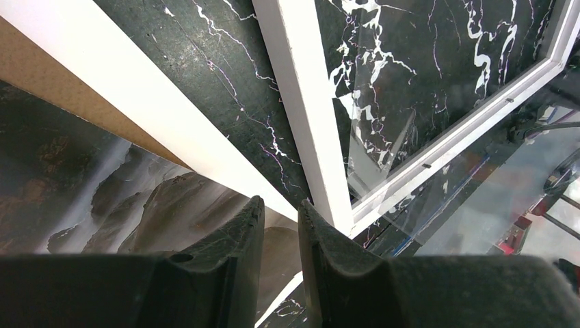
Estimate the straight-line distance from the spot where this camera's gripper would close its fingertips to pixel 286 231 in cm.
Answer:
8.9

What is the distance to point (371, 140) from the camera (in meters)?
0.245

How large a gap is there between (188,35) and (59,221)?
0.347ft

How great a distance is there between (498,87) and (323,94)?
0.907 ft

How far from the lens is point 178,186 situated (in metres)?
0.162

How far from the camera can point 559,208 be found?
1.794m

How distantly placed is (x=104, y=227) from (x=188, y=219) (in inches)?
1.72

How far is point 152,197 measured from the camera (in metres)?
0.157

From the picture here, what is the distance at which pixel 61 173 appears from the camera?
0.420 ft

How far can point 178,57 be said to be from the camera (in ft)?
0.443

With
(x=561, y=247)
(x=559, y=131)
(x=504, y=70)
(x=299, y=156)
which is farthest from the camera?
(x=561, y=247)

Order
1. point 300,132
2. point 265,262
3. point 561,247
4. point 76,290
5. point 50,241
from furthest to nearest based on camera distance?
point 561,247 → point 265,262 → point 300,132 → point 50,241 → point 76,290

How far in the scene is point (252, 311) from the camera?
0.354 feet

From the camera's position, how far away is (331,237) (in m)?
0.092

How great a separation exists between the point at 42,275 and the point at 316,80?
14.0 cm

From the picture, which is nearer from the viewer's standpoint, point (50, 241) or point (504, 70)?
point (50, 241)

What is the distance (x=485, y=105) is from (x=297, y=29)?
10.06 inches

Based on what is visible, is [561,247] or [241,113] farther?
[561,247]

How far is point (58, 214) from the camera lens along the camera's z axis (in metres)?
0.135

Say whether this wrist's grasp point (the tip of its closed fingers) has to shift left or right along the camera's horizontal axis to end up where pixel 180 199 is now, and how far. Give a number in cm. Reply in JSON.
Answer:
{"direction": "left", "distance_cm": 5.7}

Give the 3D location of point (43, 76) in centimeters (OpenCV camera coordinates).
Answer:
(-9.1, -3.4, 11.0)

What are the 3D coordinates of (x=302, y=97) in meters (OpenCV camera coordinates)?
(0.009, -0.036, 0.153)

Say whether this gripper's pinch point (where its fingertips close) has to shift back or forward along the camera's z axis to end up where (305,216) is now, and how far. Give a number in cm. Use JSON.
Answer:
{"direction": "back", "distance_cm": 3.5}

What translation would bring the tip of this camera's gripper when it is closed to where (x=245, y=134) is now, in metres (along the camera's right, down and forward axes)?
(-0.021, -0.037, 0.026)

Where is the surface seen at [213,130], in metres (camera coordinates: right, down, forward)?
(-0.038, -0.020, 0.158)

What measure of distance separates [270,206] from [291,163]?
3.4 cm
